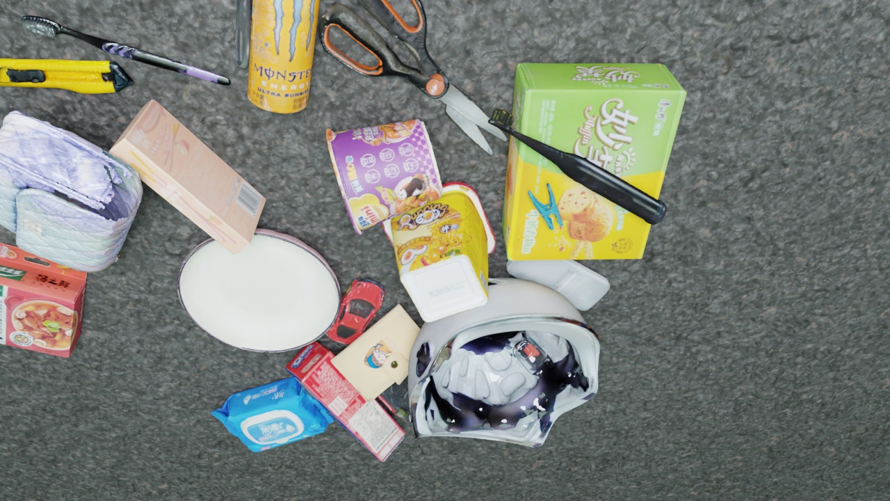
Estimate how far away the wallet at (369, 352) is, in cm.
83.3
